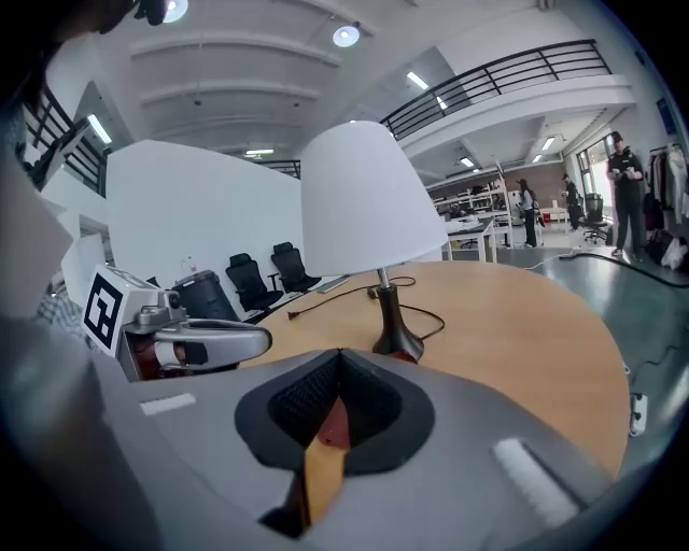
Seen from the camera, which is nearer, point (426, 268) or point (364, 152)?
point (364, 152)

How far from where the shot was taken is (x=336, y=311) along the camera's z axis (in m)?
0.517

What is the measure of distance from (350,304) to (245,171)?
287.9 cm

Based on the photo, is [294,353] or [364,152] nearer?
[364,152]

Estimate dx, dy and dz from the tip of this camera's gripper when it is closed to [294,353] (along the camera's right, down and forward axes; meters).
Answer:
(-0.104, 0.143, 0.243)

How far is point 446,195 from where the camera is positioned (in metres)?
3.620

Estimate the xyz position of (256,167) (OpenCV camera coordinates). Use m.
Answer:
(-1.449, -1.765, 2.313)

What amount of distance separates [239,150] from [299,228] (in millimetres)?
3972

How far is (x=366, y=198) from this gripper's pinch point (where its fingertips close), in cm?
12.9

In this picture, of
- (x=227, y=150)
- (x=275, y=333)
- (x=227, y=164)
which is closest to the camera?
(x=275, y=333)

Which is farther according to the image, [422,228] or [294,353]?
[294,353]

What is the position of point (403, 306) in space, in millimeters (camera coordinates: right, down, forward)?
(167, 97, 420)

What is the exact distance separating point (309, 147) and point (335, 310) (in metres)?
0.456

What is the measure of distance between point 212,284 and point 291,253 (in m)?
1.302

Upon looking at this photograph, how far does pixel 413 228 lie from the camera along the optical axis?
0.464ft

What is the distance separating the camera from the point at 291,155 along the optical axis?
4.774 m

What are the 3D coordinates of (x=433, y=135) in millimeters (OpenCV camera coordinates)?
(1822, -2698, 2407)

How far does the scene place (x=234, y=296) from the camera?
6.543 ft

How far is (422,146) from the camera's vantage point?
8.795 feet

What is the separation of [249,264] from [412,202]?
8.165ft

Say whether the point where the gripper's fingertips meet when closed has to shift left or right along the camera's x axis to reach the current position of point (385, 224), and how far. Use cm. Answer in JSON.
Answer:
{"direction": "right", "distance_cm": 4.7}

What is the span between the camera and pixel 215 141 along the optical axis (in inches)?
125.69

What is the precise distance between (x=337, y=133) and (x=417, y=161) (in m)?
4.364

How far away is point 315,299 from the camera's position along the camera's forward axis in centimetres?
67.4

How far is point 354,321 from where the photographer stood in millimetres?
427

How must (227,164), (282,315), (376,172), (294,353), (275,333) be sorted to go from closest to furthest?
(376,172)
(294,353)
(275,333)
(282,315)
(227,164)

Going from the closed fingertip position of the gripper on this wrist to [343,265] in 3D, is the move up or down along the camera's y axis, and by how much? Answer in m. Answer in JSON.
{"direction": "up", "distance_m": 0.058}
